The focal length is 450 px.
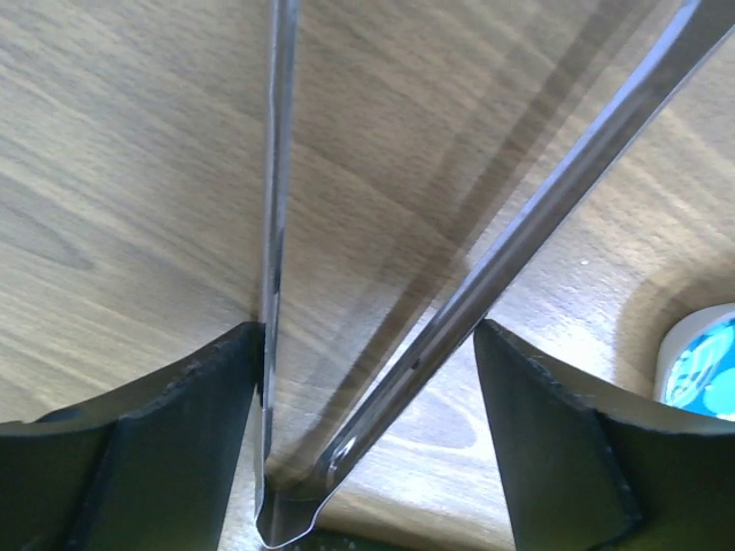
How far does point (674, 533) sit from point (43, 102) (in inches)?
6.43

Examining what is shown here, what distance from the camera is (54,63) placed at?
11.5 centimetres

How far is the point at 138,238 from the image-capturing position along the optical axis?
0.447 feet

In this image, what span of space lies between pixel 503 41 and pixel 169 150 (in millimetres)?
97

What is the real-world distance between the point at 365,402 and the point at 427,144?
9.5 centimetres

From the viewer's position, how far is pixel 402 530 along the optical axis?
0.651 feet

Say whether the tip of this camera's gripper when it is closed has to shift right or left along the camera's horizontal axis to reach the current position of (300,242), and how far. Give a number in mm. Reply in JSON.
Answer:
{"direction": "left", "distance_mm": 20}

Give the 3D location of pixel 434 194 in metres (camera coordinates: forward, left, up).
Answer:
(0.135, -0.019, 0.025)

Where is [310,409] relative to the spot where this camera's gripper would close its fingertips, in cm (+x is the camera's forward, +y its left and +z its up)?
(1.8, 2.1, -3.1)

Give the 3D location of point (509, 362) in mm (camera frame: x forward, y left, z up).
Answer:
(117, -36, -22)

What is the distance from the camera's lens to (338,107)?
124 millimetres

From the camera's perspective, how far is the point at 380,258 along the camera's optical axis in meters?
0.143

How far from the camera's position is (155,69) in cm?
11.7

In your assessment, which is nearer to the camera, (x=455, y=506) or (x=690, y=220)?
(x=690, y=220)

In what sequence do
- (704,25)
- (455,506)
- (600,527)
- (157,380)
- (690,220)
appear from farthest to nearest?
(455,506), (690,220), (704,25), (157,380), (600,527)

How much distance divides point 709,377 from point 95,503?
19.5 cm

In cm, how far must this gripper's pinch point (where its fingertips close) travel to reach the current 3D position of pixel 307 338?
2.1

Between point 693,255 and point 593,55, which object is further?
point 693,255

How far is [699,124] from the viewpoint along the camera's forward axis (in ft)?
0.429

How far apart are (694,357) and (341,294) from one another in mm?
130

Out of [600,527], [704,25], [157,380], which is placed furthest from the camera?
[704,25]

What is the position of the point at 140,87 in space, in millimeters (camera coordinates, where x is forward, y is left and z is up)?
(119, 62, 51)

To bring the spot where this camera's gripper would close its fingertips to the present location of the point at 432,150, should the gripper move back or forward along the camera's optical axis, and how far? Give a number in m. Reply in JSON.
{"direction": "back", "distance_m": 0.019}

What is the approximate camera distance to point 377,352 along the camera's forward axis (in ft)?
0.519

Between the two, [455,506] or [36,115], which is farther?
[455,506]

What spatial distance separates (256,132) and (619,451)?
0.113 meters

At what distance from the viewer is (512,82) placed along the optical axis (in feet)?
0.404
